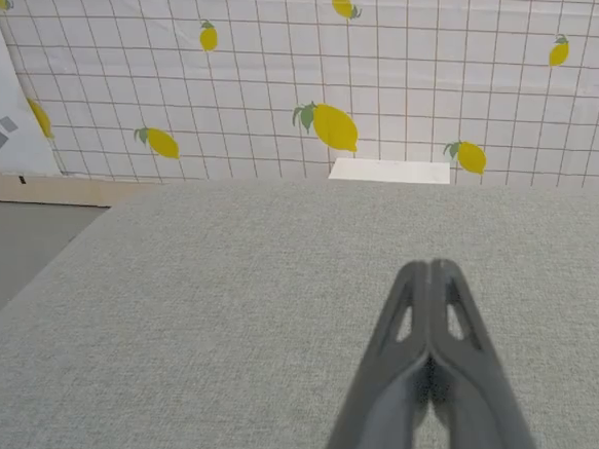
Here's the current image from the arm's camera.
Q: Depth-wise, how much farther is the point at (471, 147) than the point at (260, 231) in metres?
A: The gap is 0.513 metres.
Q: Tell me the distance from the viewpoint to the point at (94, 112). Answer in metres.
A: The depth is 1.068 metres.
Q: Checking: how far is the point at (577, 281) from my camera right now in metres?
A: Around 0.290 metres.
